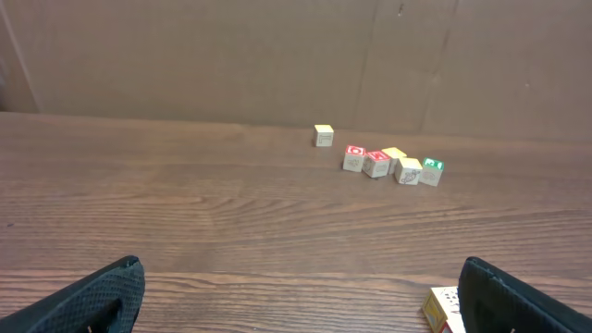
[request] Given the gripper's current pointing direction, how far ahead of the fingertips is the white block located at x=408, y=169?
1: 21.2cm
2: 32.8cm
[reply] 2
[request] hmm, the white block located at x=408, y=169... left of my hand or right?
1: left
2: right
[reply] 2
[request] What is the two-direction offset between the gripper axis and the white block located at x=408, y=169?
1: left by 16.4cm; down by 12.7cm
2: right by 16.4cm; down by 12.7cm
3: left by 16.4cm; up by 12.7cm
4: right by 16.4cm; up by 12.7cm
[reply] 2
